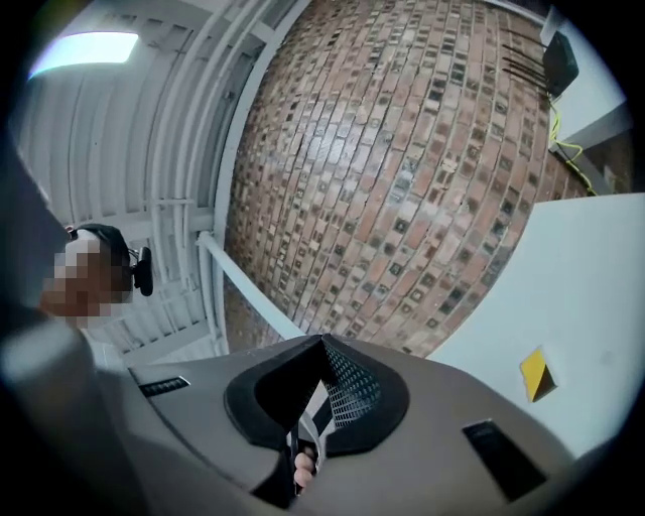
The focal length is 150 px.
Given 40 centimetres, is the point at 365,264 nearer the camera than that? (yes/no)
no

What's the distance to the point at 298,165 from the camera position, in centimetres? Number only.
79.3

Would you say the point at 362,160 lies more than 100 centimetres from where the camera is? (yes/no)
no

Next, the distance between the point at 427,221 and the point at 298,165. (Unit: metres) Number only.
0.727

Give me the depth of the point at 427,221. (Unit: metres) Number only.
0.528

